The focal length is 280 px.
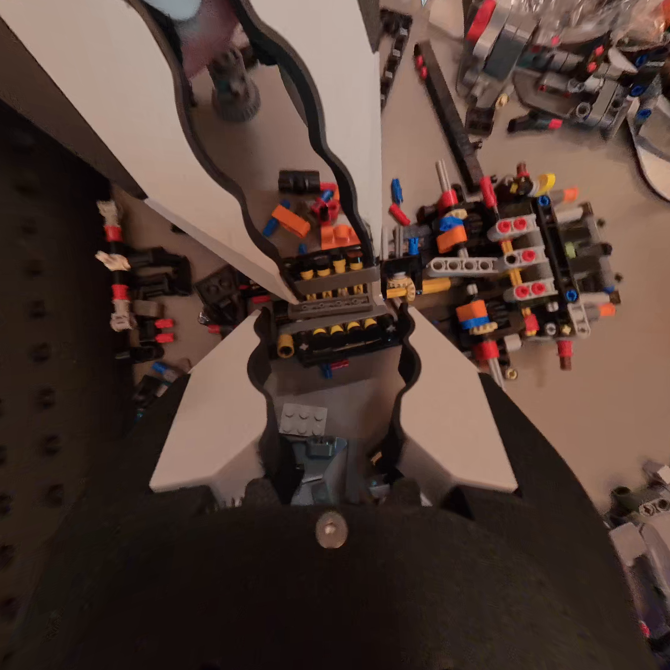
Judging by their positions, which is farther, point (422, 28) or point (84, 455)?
point (422, 28)

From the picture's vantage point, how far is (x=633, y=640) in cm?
4.1

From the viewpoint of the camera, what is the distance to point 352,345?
13.3 centimetres

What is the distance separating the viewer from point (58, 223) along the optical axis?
0.465 feet

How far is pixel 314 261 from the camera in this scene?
0.454 feet

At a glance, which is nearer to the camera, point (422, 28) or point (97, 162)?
point (97, 162)

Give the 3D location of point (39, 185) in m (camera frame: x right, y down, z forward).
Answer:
(-0.150, -0.076, 0.143)

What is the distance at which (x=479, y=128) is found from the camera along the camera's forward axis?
0.574ft

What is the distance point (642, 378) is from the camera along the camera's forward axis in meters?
0.166

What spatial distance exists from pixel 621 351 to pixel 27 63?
0.268m

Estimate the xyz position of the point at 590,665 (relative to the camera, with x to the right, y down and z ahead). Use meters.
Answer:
(0.033, 0.043, 0.037)

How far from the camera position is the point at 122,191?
16.5 centimetres

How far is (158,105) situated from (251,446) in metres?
0.087

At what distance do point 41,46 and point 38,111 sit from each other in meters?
0.013

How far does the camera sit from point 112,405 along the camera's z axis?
139 mm

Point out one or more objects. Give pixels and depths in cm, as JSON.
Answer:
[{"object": "grey studded plate", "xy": [303, 418], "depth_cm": 15.3}, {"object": "long black beam", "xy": [449, 116], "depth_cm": 17.1}, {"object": "big grey assembly", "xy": [561, 65], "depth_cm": 16.9}]

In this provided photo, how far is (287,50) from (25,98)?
0.202ft
